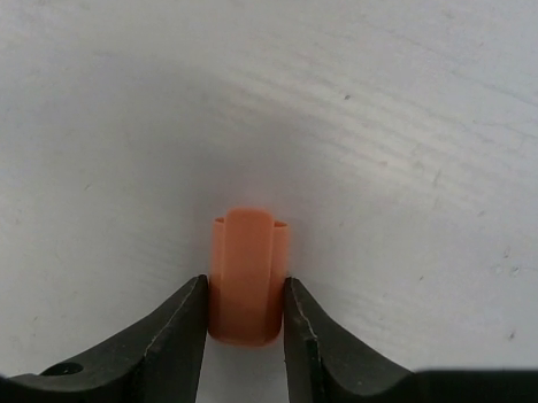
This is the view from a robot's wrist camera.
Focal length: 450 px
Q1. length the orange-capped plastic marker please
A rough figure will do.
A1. Estimated 4 cm.

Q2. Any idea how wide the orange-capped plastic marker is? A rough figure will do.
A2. roughly 2 cm

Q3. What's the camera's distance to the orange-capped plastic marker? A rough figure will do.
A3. Around 13 cm.

